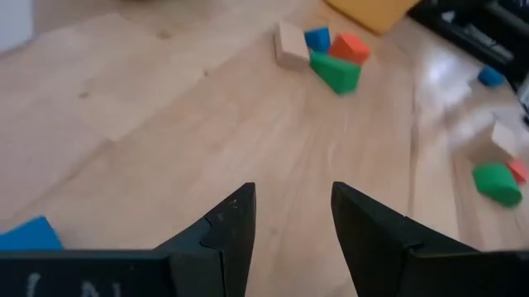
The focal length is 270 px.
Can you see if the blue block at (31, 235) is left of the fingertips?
Yes

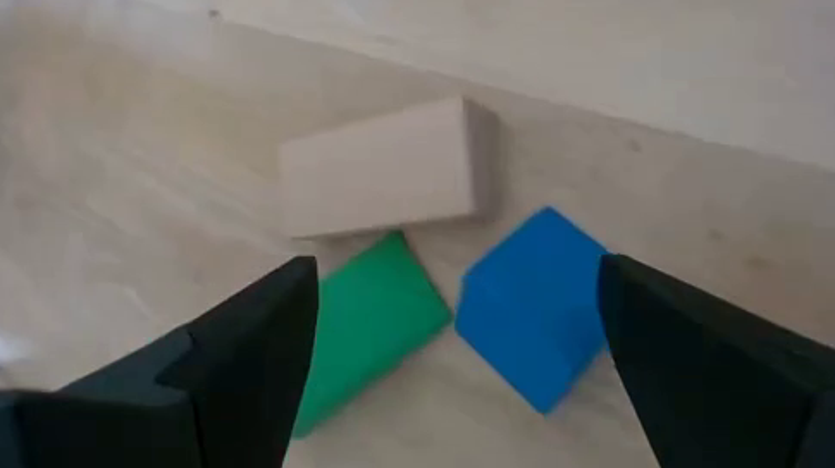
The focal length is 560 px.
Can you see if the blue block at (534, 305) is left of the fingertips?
No

